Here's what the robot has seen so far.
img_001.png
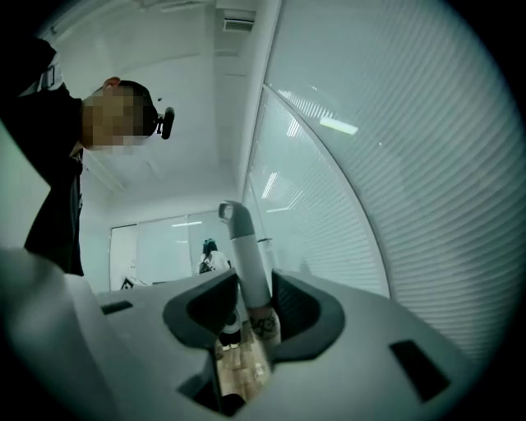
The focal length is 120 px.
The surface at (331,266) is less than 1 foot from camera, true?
No.

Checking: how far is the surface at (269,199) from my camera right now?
3.9 feet from the camera.

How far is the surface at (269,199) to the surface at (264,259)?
It comes to 2.0 feet.

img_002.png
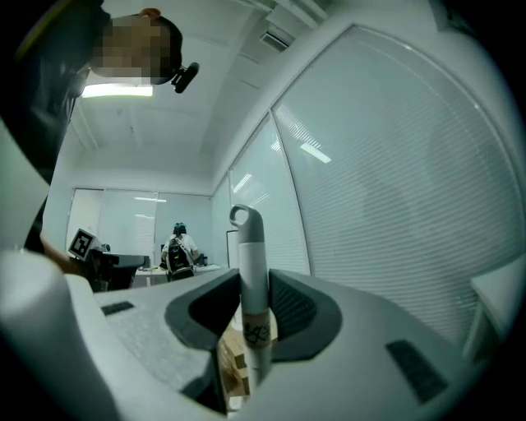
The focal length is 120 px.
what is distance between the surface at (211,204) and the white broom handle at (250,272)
Just about 9.2 feet.

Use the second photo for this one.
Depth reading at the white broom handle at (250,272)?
That's 0.3 feet.

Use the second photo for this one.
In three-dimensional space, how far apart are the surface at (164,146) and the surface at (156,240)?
Around 7.0 feet.

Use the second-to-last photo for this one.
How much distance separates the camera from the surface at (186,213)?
7.7 feet, roughly.

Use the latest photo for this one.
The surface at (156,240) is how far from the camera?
The camera is 6.1 feet from the surface at (156,240).

